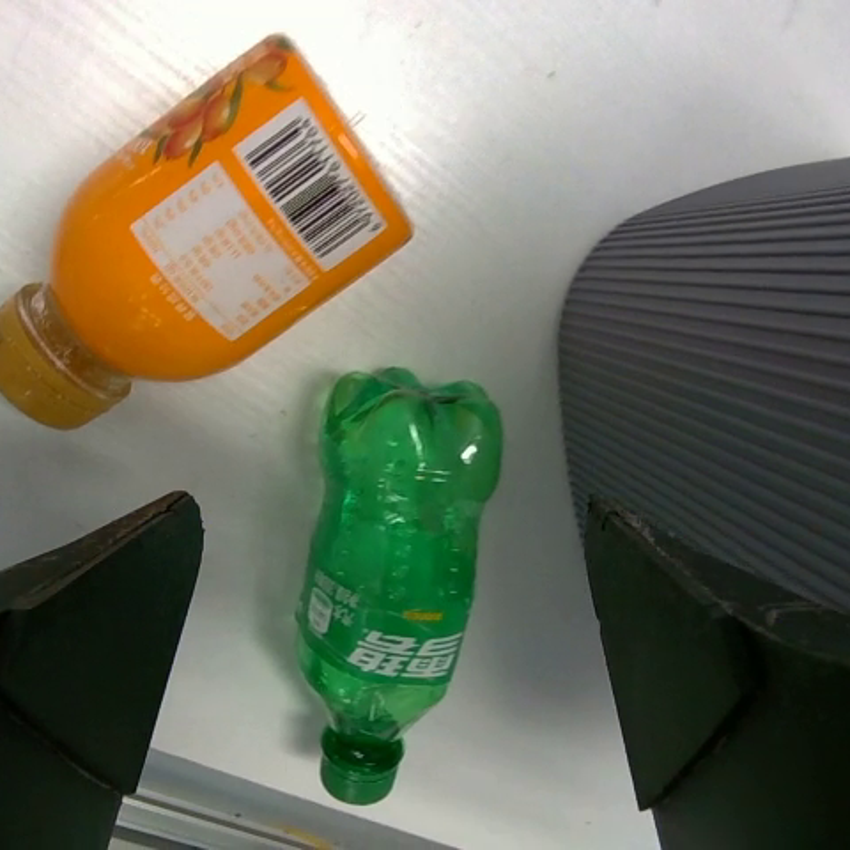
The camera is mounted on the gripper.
Compared with the green bottle at column 411, row 450, is the orange bottle at column 245, row 208 further right or left in the photo?
left
To put the green bottle at column 411, row 450 at the orange bottle at column 245, row 208, which way in the frame must it move? Answer with up or down.
up
